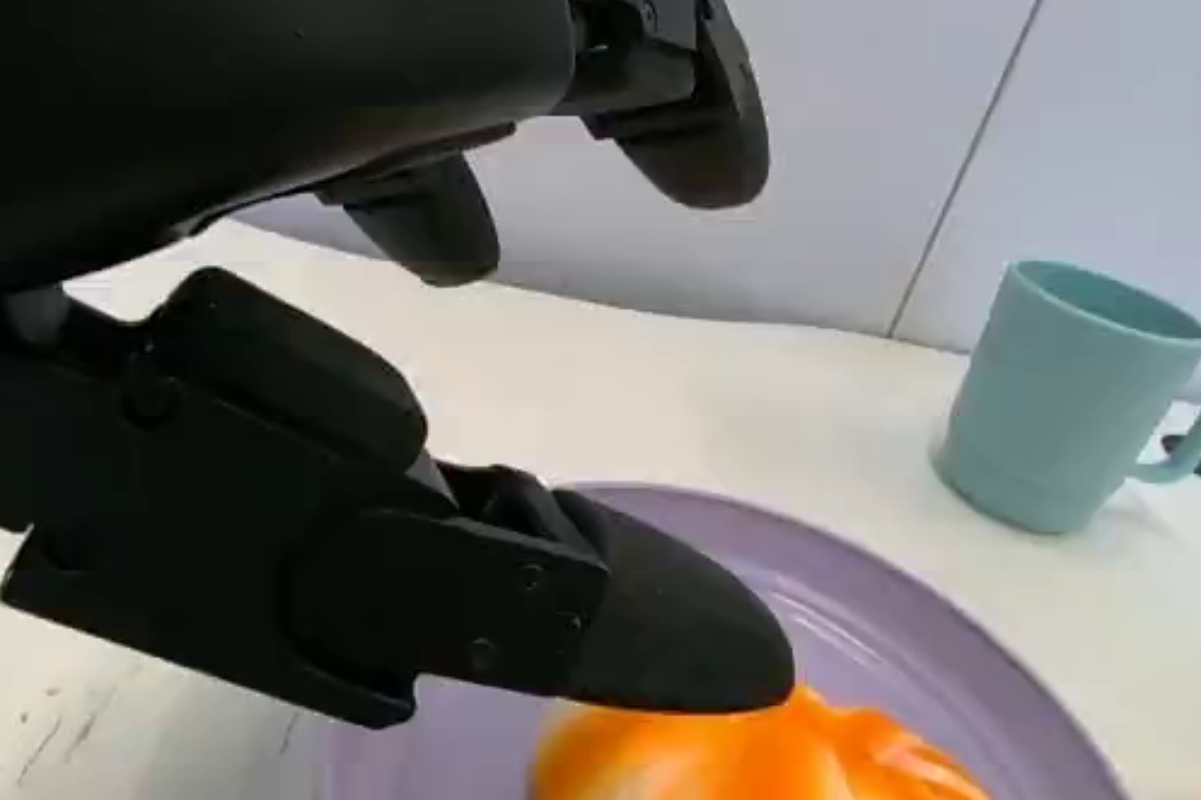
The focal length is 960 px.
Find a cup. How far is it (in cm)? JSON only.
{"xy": [1083, 361], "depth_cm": 35.2}
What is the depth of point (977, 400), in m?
0.391
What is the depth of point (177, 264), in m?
0.422
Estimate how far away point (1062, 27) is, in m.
0.442
